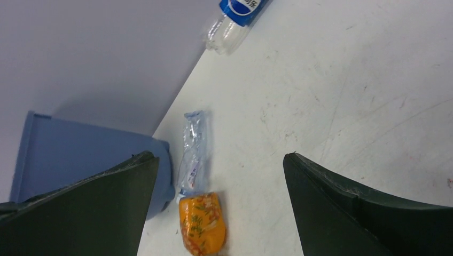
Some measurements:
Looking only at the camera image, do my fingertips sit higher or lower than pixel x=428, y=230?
higher

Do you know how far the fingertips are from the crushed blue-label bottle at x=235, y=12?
29.2 centimeters

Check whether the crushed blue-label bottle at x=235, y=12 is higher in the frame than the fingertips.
yes

